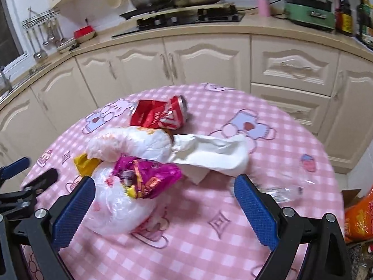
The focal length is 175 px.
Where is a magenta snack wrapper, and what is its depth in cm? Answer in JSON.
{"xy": [149, 176], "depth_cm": 15.6}
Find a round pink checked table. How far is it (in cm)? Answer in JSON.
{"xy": [191, 252], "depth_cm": 14.9}
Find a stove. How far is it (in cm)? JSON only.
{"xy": [187, 17], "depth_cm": 86.6}
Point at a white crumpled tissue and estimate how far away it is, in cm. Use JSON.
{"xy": [214, 155], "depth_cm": 18.7}
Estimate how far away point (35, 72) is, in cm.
114.7
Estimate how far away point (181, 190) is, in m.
0.215
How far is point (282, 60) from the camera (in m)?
0.550
